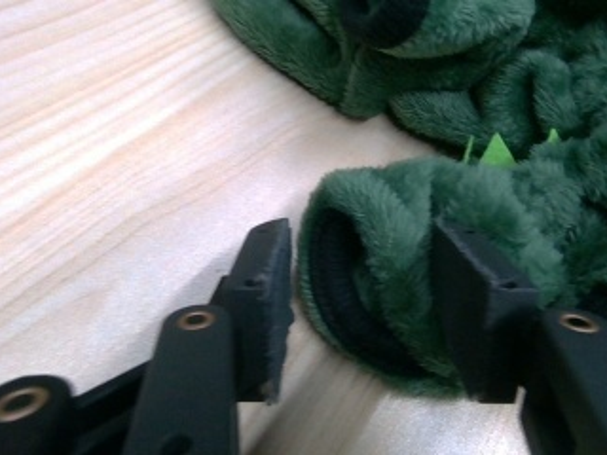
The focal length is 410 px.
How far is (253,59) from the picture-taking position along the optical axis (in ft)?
0.524

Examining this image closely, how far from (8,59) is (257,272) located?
0.425 feet

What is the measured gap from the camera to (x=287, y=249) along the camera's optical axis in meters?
0.094

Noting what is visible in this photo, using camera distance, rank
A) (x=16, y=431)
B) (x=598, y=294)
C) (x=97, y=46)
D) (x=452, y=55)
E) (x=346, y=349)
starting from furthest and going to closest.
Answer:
(x=97, y=46), (x=452, y=55), (x=346, y=349), (x=598, y=294), (x=16, y=431)

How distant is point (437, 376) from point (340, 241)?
43 mm

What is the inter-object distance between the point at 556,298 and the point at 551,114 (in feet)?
0.198

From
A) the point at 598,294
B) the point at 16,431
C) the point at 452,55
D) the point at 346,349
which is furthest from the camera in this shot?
the point at 452,55

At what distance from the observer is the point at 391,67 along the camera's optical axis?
0.132 meters

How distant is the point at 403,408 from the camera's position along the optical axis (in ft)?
0.337

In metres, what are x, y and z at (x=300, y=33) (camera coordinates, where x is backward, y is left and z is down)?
(-0.145, 0.001, -0.069)

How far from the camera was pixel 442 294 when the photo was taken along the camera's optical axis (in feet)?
0.264

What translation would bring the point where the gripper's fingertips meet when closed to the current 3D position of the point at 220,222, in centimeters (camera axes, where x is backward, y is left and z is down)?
(-0.9, 3.9, -0.9)

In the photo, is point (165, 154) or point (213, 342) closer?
point (213, 342)

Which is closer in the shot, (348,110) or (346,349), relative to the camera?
(346,349)

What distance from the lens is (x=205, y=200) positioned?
0.410 ft

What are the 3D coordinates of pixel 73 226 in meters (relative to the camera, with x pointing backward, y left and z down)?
(-0.114, 0.062, 0.000)

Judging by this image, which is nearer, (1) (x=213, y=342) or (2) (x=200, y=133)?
(1) (x=213, y=342)

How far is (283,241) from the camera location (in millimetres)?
90

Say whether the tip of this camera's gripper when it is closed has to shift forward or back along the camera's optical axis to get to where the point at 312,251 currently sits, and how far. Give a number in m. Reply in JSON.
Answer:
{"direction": "back", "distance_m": 0.020}

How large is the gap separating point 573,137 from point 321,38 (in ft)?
0.286

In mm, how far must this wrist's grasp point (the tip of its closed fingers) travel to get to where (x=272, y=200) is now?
34

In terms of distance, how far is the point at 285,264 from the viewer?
9.0 cm

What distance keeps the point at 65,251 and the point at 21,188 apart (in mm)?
25

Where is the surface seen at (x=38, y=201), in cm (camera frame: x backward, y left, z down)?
(-11.7, 7.3, -0.7)

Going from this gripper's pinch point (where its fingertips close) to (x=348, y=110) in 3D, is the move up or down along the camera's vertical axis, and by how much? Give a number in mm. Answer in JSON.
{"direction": "up", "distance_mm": 49}

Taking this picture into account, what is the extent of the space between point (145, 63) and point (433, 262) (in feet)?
0.410

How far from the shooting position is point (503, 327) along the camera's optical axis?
0.214 ft
